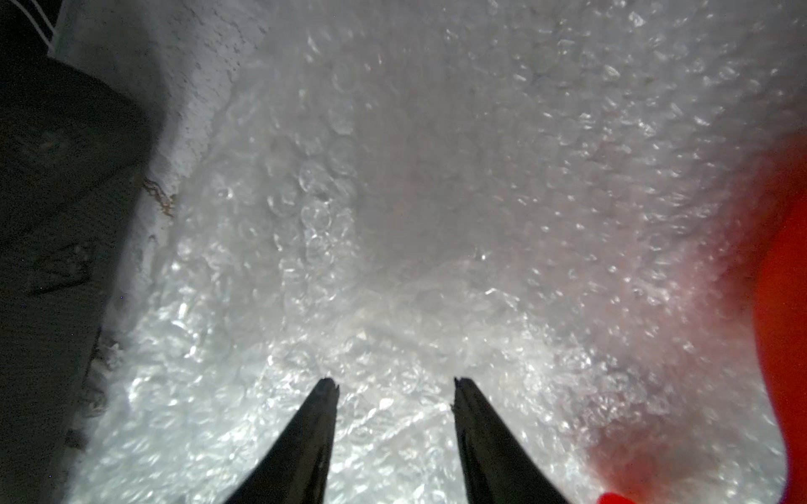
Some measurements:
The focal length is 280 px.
[request] Report the bubble wrap sheet seen at (x=472, y=195)'s offset above or below the gripper's aim line in the gripper frame.
[reply] Up: 49 millimeters.
[request] Give the horizontal offset in the image from the fingertips to the bubble wrap sheet seen at (x=472, y=195).
[reply] Right: 32 millimeters.
[request] how far is the bubble wrap sheet seen at (x=472, y=195) in front of gripper along the direction its pointing
[reply] 55 millimeters.
